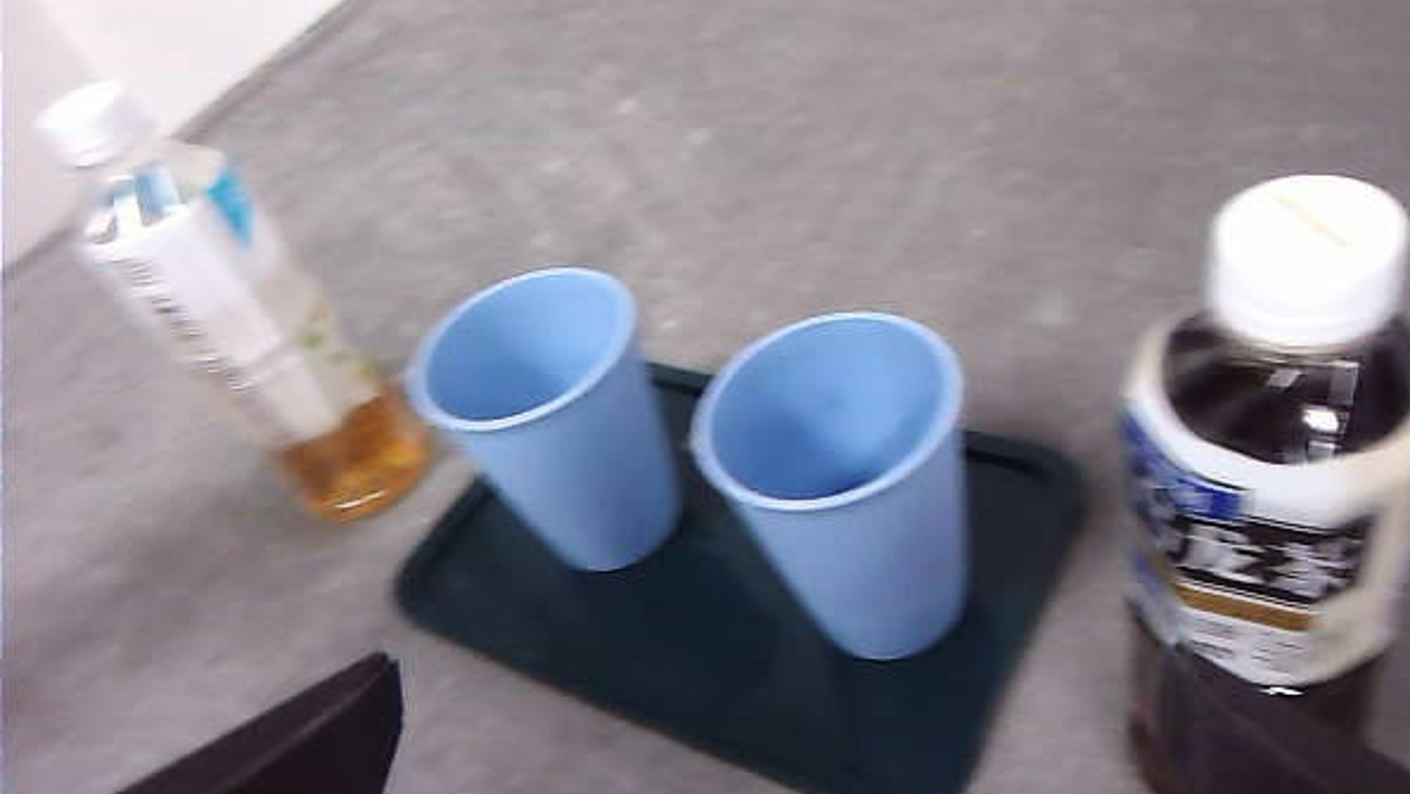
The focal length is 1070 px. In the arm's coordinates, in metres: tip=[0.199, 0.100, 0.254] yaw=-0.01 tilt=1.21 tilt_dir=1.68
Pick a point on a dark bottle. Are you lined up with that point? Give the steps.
Dark bottle: at (1278, 491)
Spot straight below the gripper: below the picture
Offset right in the picture: about 0.078 m
Offset up in the picture: about 0.075 m
Picture right, in the arm's axes = (cos(yaw), sin(yaw)) = (cos(-0.01), sin(-0.01)) = (1.000, -0.010)
Picture up, in the arm's axes = (-sin(yaw), cos(yaw)) = (0.010, 1.000)
Move = offset right * picture right + offset up * picture up = 0.078 * (1.000, -0.010) + 0.075 * (0.010, 1.000) = (0.079, 0.074) m
New position = tip + move = (0.199, 0.100) + (0.079, 0.074) = (0.278, 0.174) m
Distance to move = sqrt(0.079^2 + 0.074^2) = 0.108 m
Lined up (within 0.02 m)? 0.108 >= 0.02, so no
